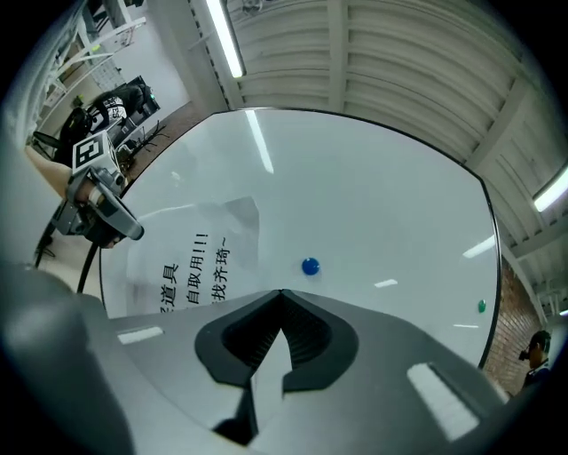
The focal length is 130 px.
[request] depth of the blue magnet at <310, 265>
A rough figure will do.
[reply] 6 in
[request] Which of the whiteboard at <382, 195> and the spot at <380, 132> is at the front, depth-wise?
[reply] the whiteboard at <382, 195>
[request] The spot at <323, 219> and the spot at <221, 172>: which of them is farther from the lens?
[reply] the spot at <221, 172>
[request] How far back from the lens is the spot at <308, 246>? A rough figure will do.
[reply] 6 in
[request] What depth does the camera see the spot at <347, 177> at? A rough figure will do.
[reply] 7 in
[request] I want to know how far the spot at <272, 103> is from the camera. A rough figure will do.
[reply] 59 in
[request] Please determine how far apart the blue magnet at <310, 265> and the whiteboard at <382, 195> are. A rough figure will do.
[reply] 6 in
